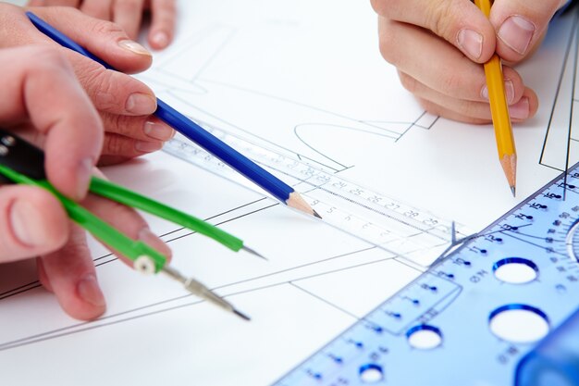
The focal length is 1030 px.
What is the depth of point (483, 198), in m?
0.45
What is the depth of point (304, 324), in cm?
39.8
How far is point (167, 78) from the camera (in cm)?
59.6
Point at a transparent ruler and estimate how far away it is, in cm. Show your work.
Position in the image: (336, 200)
Edges: (178, 136), (447, 244)
Apparent size = √((447 − 178)² + (244 − 136)²) = 290 px
Real size ≈ 12.8 cm
Depth = focal length × real size / apparent size = 1030 × 12.8 / 290 = 45.5 cm
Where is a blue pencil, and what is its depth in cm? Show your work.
Position in the image: (198, 134)
Edges: (26, 12), (320, 217)
Apparent size = √((320 − 26)² + (217 − 12)²) = 358 px
Real size ≈ 16.0 cm
Depth = focal length × real size / apparent size = 1030 × 16.0 / 358 = 46.0 cm
